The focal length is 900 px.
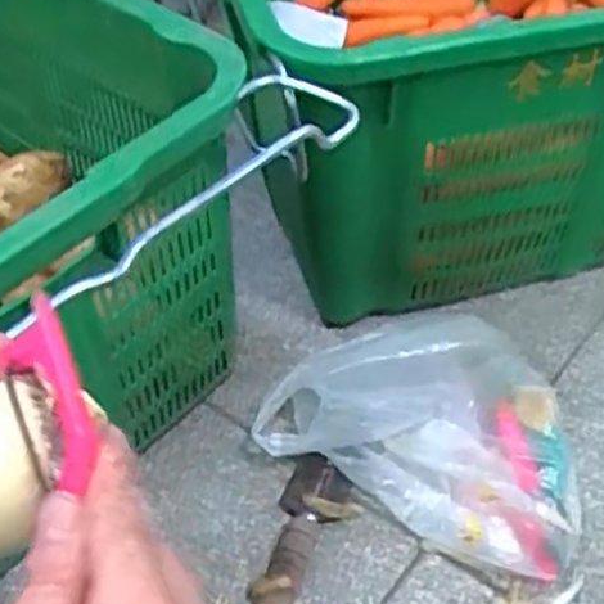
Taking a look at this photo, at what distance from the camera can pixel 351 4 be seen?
1201 mm

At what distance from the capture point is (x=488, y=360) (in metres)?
0.896

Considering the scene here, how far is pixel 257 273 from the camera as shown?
1.071 meters

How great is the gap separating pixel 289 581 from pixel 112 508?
19.53 inches

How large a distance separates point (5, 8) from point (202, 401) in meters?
0.447

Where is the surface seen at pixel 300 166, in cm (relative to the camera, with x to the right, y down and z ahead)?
(-0.1, -11.8, 79.1)

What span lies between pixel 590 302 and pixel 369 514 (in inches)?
14.54

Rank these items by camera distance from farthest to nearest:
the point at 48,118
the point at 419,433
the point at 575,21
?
the point at 48,118, the point at 419,433, the point at 575,21

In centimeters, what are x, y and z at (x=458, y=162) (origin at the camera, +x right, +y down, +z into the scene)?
(14.6, -13.0, 83.9)

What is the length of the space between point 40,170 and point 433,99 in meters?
0.405

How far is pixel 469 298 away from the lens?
1.005 meters

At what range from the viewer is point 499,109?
801 millimetres

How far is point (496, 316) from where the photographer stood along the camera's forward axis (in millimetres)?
998

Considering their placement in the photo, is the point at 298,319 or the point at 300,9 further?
the point at 300,9

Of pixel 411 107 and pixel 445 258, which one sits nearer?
pixel 411 107

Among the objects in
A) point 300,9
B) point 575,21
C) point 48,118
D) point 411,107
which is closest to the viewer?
point 575,21

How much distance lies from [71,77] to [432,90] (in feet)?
1.213

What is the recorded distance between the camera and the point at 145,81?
815 millimetres

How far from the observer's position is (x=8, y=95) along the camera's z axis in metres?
1.020

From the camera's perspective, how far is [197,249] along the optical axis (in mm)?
786

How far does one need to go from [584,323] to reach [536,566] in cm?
32.5

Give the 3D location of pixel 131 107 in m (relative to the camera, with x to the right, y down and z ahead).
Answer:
(-0.159, -0.182, 0.858)

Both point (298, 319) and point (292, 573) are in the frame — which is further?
point (298, 319)
